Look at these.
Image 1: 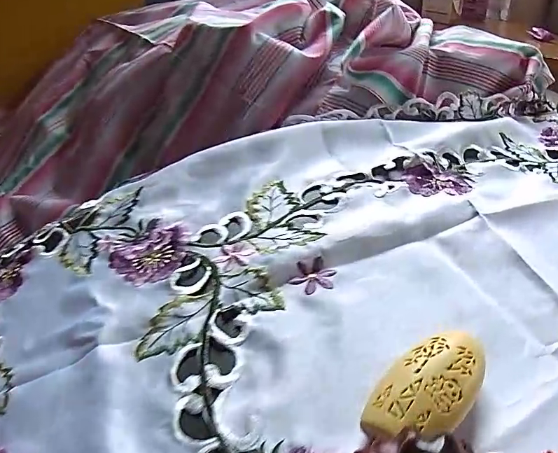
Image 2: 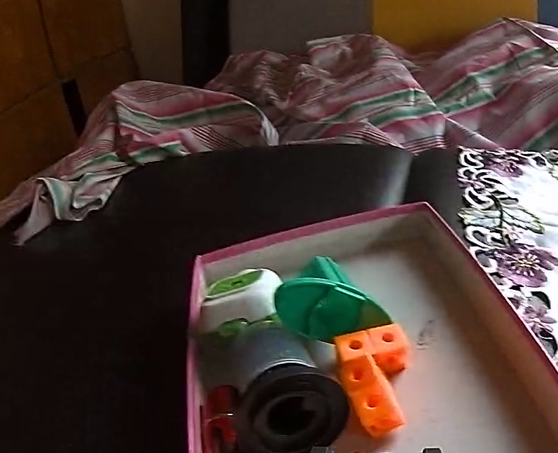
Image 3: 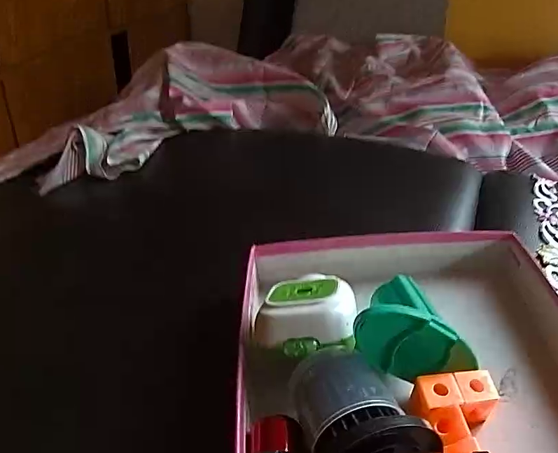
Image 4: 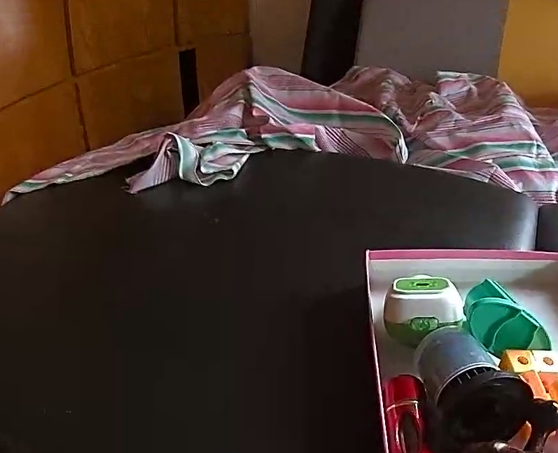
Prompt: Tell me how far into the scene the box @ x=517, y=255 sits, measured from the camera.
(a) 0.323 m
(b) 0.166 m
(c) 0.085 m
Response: a

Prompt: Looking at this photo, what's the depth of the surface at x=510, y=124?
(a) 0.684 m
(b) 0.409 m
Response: a

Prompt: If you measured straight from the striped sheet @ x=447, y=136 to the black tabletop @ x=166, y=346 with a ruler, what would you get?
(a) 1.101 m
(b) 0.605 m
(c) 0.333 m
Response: b

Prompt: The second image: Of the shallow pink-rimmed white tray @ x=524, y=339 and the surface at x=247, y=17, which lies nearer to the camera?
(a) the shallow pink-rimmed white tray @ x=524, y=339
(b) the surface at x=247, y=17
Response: a

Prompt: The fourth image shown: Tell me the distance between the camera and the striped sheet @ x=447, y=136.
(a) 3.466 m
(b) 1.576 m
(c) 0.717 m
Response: c

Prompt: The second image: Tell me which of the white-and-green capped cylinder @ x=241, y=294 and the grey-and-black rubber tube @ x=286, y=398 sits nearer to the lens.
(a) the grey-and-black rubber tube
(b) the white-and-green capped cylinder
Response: a

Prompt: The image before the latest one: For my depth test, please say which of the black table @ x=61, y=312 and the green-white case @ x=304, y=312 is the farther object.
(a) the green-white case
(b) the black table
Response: b

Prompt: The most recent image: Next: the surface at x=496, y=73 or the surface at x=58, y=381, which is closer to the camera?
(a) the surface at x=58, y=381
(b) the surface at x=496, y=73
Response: a

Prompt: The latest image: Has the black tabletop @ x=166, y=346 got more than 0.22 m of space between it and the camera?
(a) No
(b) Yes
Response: b

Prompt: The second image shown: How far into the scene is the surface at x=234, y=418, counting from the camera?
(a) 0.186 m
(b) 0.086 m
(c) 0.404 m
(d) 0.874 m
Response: a

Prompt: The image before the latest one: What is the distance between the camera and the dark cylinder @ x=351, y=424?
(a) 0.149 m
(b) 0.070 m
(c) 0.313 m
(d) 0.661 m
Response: a

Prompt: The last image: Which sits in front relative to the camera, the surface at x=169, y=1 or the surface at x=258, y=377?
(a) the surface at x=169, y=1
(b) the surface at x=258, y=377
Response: b

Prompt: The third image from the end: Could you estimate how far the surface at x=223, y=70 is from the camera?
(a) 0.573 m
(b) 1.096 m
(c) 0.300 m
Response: b

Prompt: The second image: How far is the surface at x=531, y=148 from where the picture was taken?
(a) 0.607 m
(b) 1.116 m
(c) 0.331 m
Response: a

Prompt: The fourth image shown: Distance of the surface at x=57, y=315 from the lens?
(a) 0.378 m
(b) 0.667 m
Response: a

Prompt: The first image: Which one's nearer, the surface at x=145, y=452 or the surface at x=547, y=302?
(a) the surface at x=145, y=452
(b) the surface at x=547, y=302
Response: a

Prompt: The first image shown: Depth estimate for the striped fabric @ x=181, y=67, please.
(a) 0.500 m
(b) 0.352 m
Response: a

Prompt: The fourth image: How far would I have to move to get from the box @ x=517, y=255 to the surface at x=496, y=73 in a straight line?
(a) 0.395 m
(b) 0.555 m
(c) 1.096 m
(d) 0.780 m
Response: d

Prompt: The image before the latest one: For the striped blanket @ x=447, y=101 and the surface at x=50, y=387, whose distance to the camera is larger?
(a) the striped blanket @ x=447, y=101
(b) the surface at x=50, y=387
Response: a

